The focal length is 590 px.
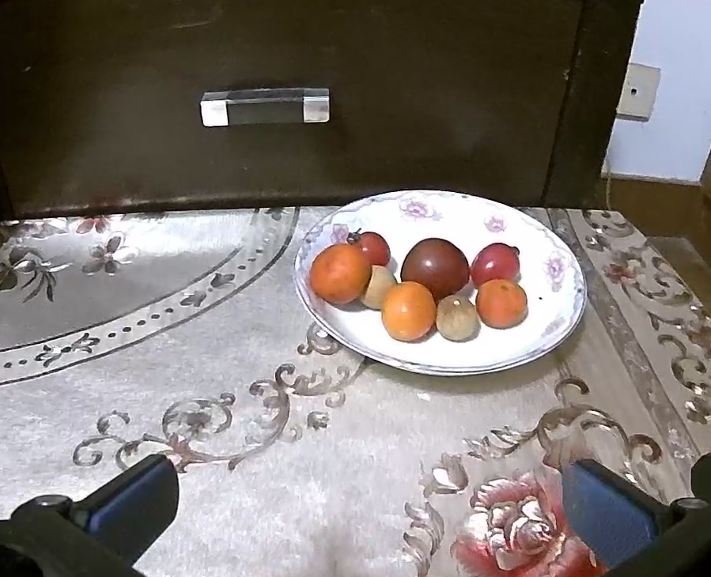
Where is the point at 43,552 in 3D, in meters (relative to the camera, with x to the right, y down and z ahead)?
(-0.047, 0.038, 0.072)

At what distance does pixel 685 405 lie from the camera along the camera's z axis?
0.31 m

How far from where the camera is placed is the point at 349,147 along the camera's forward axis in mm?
437

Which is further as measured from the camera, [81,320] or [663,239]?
[663,239]

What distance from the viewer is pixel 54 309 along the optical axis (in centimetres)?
37.0

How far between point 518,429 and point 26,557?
0.27m

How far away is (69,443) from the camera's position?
0.28 metres

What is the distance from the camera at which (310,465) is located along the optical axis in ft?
0.94

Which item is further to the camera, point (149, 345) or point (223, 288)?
point (223, 288)

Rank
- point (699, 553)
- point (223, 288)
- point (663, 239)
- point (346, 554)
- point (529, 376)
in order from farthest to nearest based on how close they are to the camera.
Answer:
point (663, 239), point (223, 288), point (529, 376), point (346, 554), point (699, 553)

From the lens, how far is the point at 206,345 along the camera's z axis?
1.156 ft

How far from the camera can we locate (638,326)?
36.9 cm

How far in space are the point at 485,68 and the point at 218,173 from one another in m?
0.22

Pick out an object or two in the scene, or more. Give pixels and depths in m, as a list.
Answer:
- patterned cloth [65, 424]: 0.294 m
- floral plate [555, 330]: 0.324 m

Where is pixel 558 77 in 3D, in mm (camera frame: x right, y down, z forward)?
(153, -162, 410)

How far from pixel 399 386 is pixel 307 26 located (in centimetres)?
24.8

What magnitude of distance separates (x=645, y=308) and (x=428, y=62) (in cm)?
23.5

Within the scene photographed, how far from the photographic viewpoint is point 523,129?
0.44m
